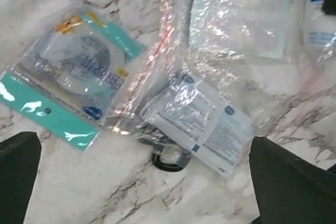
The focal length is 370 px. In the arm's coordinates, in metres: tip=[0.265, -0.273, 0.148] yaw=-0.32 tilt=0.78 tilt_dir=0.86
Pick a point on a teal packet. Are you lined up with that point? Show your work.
Teal packet: at (74, 72)
Going straight down, the gripper lands at: (87, 100)
Gap right in the picture: about -0.010 m
Gap up in the picture: about 0.020 m
Picture right, in the arm's axes = (cos(yaw), sin(yaw)) = (cos(-0.32), sin(-0.32)) = (0.949, -0.315)
Picture up, in the arm's axes = (-sin(yaw), cos(yaw)) = (0.315, 0.949)
Move = gap right * picture right + gap up * picture up = -0.010 * (0.949, -0.315) + 0.020 * (0.315, 0.949) = (-0.003, 0.022) m
Target = tip + move = (0.265, -0.273) + (-0.003, 0.022) = (0.262, -0.251) m
Length of the move = sqrt((-0.003)^2 + 0.022^2) = 0.022 m
Lined up (within 0.02 m)? 0.022 >= 0.02, so no
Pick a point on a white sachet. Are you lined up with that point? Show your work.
White sachet: at (201, 124)
Going straight down, the gripper lands at: (87, 100)
Gap right in the picture: about 0.088 m
Gap up in the picture: about -0.025 m
Picture right, in the arm's axes = (cos(yaw), sin(yaw)) = (cos(-0.32), sin(-0.32)) = (0.949, -0.315)
Picture up, in the arm's axes = (-sin(yaw), cos(yaw)) = (0.315, 0.949)
Move = gap right * picture right + gap up * picture up = 0.088 * (0.949, -0.315) + (-0.025) * (0.315, 0.949) = (0.076, -0.051) m
Target = tip + move = (0.265, -0.273) + (0.076, -0.051) = (0.341, -0.324) m
Length of the move = sqrt(0.076^2 + (-0.051)^2) = 0.092 m
Lined up (within 0.02 m)? 0.092 >= 0.02, so no
